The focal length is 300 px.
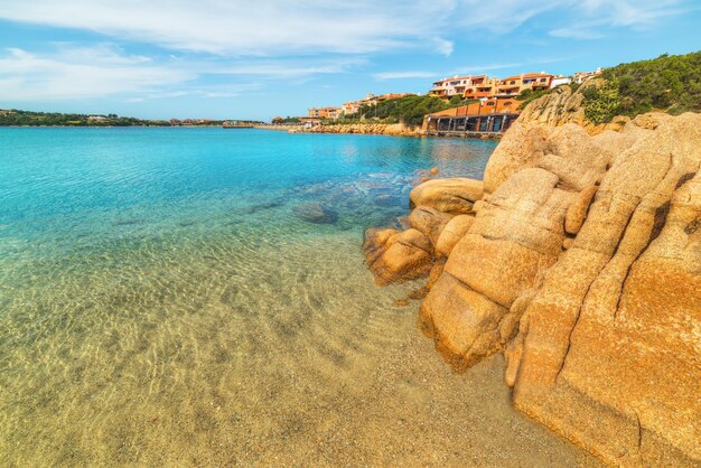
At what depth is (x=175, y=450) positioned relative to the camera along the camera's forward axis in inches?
214

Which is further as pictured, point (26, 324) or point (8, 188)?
point (8, 188)

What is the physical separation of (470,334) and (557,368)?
70.8 inches

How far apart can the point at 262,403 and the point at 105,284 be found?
8.44 m

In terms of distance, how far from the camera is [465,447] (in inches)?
213

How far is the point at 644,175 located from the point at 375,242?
29.9 ft

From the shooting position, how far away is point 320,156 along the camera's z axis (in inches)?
2069

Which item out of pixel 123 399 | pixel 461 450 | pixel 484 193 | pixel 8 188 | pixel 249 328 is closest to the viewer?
pixel 461 450

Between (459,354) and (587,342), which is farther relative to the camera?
(459,354)

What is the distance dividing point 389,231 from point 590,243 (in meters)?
8.03

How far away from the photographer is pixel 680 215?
5219mm

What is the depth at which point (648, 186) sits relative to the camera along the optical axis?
6191 millimetres

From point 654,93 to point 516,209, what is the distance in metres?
74.2

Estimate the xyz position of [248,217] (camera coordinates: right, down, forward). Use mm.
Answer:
(-6296, -998, 18328)

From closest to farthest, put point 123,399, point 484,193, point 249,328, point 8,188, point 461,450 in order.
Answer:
point 461,450
point 123,399
point 249,328
point 484,193
point 8,188

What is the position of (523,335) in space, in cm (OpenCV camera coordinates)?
(394, 231, 680)

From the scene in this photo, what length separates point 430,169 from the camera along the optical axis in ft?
114

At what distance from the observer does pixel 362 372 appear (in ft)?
22.9

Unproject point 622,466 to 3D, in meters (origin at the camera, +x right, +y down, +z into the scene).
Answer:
(4.42, 3.78, 4.86)

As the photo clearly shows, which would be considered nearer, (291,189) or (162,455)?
(162,455)

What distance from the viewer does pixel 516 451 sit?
5.29 m

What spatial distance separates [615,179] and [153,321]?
1250cm

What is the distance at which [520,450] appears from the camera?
5.30m
